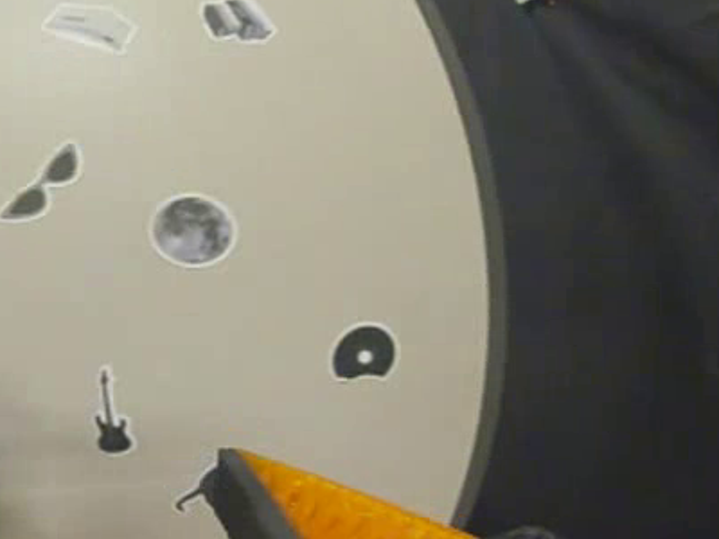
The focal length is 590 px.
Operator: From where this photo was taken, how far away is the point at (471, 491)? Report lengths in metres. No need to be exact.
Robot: approximately 0.43 m
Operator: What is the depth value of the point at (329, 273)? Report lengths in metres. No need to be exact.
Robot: approximately 0.37 m
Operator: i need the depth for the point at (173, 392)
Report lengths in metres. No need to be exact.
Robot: approximately 0.32 m
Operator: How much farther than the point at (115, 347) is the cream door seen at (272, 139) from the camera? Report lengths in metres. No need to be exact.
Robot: approximately 0.05 m
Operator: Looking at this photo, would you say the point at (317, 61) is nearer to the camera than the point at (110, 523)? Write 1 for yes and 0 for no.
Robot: 0
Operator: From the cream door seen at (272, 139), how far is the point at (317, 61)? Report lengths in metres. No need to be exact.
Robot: approximately 0.08 m
